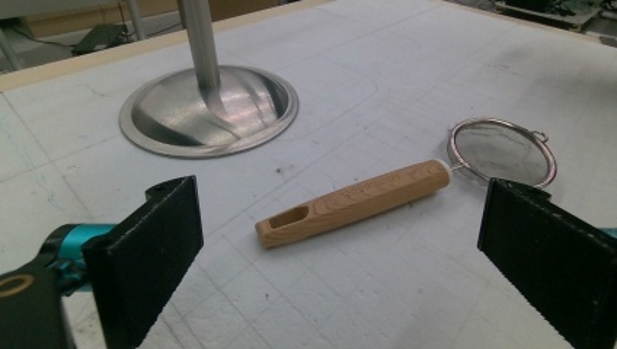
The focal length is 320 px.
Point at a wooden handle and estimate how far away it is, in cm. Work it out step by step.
Position in the image: (390, 189)
Edges: (348, 186), (359, 219)
Size in the image = √((359 − 348)² + (219 − 186)²) = 35 px
True size ≈ 2.0 cm
Distance = focal length × true size ÷ size in the image = 320 × 2.0 ÷ 35 = 18.3 cm
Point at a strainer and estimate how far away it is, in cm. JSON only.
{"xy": [495, 150], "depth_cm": 24.6}
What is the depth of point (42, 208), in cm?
18.5
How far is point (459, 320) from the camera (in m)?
0.149
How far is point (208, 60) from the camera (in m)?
0.248
